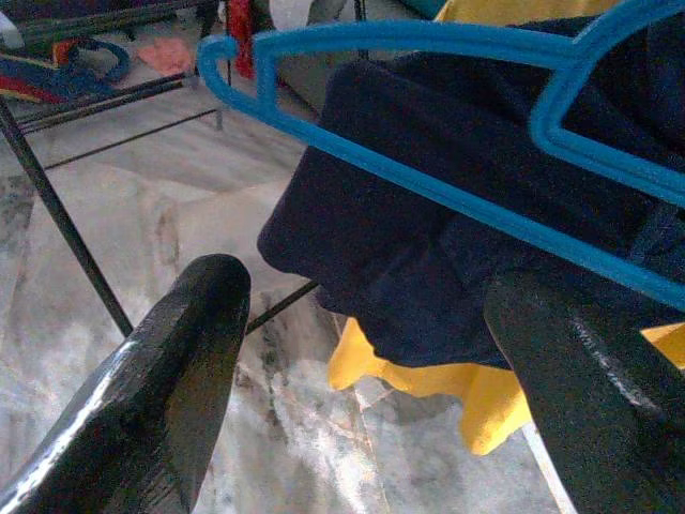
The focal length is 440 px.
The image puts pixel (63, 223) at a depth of 51.2 cm.
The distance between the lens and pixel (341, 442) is 72.5 cm.
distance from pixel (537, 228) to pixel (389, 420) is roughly 66.0 cm
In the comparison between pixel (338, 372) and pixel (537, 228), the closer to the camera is pixel (537, 228).
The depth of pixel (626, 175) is 15.1 cm.
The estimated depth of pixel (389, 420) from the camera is 76.2 cm.
